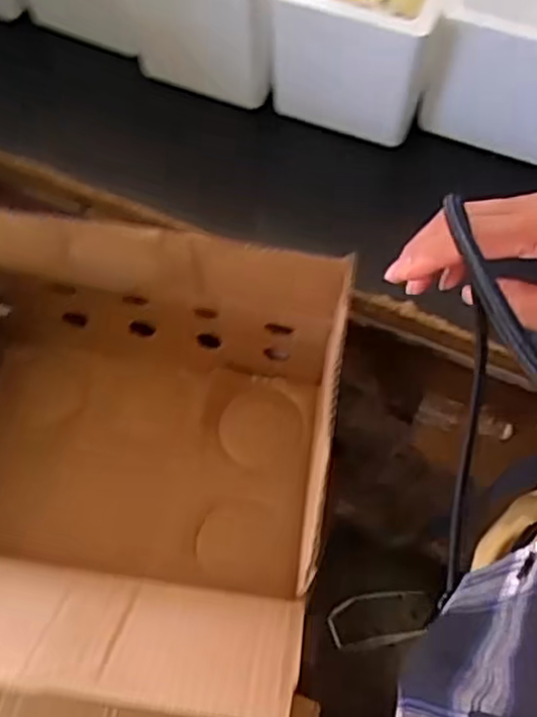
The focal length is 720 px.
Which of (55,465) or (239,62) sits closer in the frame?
(239,62)

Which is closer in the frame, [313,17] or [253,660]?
[253,660]

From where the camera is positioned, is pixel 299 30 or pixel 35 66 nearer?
pixel 299 30

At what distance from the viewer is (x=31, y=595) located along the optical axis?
1.770ft

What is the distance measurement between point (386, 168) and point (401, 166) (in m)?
0.016

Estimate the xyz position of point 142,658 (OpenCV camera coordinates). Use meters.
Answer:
(-0.080, 0.190, 0.488)

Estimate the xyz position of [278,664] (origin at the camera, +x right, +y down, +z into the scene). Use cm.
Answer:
(0.7, 19.9, 50.0)

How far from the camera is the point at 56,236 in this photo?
1.933 ft

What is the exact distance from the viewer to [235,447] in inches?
29.94

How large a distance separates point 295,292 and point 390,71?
221 millimetres

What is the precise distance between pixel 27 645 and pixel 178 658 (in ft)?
0.315

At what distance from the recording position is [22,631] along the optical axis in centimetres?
50.1

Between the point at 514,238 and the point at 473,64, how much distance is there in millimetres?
349

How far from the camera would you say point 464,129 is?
0.695 meters

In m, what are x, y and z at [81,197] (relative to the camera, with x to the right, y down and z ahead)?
(-0.189, -0.163, 0.720)

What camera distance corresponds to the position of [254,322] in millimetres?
714

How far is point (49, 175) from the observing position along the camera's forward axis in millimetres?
714

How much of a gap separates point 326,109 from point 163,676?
20.52 inches

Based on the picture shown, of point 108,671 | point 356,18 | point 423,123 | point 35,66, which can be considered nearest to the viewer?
point 108,671

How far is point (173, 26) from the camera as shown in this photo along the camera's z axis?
2.264 feet

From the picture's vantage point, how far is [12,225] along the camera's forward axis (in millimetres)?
580

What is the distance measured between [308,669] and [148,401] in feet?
2.294

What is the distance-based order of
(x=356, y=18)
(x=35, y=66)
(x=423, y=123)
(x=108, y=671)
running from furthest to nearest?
(x=35, y=66)
(x=423, y=123)
(x=356, y=18)
(x=108, y=671)
